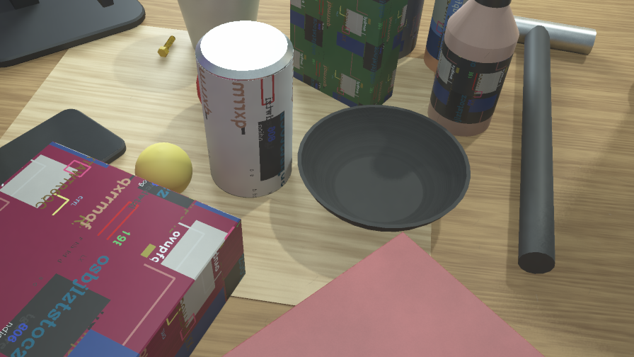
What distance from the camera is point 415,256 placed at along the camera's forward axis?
1.245ft

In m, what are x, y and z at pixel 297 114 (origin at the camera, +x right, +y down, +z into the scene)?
(-0.018, -0.058, 0.537)

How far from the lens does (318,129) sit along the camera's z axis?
0.477 meters

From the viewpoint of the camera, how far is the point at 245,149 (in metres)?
0.423

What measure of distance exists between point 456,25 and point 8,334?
0.374 meters

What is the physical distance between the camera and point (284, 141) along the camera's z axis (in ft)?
1.433

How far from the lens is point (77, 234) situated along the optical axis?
0.358m

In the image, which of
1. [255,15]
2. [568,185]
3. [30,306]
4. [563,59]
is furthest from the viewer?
[563,59]

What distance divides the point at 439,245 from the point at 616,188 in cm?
16.9

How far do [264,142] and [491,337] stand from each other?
19.8cm

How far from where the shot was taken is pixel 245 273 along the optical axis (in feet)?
1.364

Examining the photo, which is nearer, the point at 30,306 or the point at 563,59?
the point at 30,306

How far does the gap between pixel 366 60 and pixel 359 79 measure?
0.023 metres

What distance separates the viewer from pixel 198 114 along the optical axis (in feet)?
1.746

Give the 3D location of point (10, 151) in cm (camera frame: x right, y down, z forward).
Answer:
(-24.8, -2.2, 48.0)

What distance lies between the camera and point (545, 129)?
1.642ft

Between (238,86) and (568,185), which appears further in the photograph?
(568,185)
